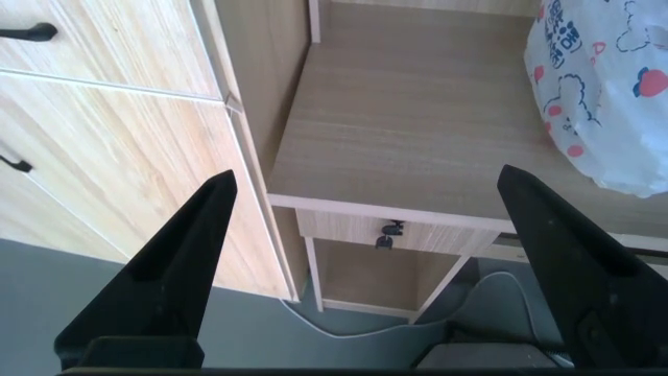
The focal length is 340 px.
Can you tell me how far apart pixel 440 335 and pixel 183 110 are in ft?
3.09

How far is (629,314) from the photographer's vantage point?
0.07 metres

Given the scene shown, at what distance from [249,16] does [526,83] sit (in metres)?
0.45

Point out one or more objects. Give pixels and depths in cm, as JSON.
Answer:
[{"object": "bag", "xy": [612, 94], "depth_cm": 36.2}]

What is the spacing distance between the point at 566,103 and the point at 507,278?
0.81 metres

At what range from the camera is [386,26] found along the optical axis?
0.65 meters

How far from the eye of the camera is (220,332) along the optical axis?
101.4 centimetres

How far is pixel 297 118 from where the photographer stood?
0.51 metres

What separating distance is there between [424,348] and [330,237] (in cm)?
64.2

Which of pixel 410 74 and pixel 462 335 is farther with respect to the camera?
pixel 462 335

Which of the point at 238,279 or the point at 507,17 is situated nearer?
the point at 507,17

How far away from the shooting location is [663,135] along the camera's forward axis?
33.7 centimetres

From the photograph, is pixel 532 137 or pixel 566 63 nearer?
pixel 566 63

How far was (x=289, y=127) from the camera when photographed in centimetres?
49.9

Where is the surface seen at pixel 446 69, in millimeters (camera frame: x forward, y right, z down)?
(580, 195, -212)

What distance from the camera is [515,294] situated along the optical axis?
1071 millimetres

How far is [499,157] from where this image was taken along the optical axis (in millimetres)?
474

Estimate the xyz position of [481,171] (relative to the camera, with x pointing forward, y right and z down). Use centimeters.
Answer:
(45.9, 20.2, -3.0)
